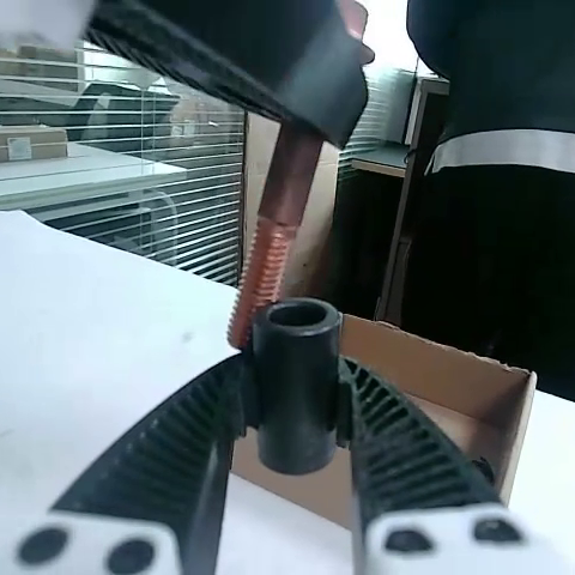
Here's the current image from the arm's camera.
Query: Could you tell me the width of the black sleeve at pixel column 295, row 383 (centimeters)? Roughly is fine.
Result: 2
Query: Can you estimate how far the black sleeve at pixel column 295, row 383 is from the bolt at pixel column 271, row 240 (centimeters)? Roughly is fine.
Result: 4
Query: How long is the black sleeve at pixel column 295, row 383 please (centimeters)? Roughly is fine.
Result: 5
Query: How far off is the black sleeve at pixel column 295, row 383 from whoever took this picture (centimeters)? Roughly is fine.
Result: 13
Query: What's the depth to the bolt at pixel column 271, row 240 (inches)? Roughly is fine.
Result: 5
